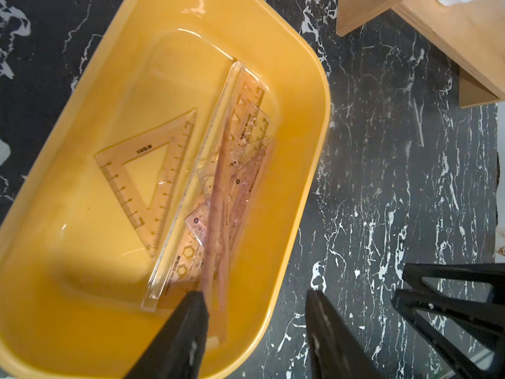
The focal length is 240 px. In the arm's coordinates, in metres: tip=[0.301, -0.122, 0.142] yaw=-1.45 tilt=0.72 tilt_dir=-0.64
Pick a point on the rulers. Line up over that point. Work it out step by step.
Rulers: at (238, 164)
Going straight down, the gripper lands at: (178, 235)
Offset right in the picture ~ 0.054 m
Offset up in the picture ~ 0.055 m
Picture right, in the arm's axes = (cos(yaw), sin(yaw)) = (cos(-1.45), sin(-1.45)) = (0.121, -0.993)
Picture up, in the arm's axes = (-sin(yaw), cos(yaw)) = (0.993, 0.121)
Move = offset right * picture right + offset up * picture up = 0.054 * (0.121, -0.993) + 0.055 * (0.993, 0.121) = (0.061, -0.047) m
Goal = tip + move = (0.301, -0.122) + (0.061, -0.047) = (0.362, -0.169) m
Distance to move = sqrt(0.061**2 + (-0.047)**2) = 0.077 m
Lined up before the move (within 0.02 m)? 0.077 >= 0.02, so no
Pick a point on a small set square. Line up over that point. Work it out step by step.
Small set square: at (177, 164)
Going straight down, the gripper lands at: (178, 235)
Offset right in the picture ~ -0.001 m
Offset up in the picture ~ 0.055 m
Picture right, in the arm's axes = (cos(yaw), sin(yaw)) = (cos(-1.45), sin(-1.45)) = (0.121, -0.993)
Picture up, in the arm's axes = (-sin(yaw), cos(yaw)) = (0.993, 0.121)
Move = offset right * picture right + offset up * picture up = -0.001 * (0.121, -0.993) + 0.055 * (0.993, 0.121) = (0.054, 0.008) m
Goal = tip + move = (0.301, -0.122) + (0.054, 0.008) = (0.355, -0.114) m
Distance to move = sqrt(0.054**2 + 0.008**2) = 0.055 m
Lined up before the move (within 0.02 m)? 0.055 >= 0.02, so no
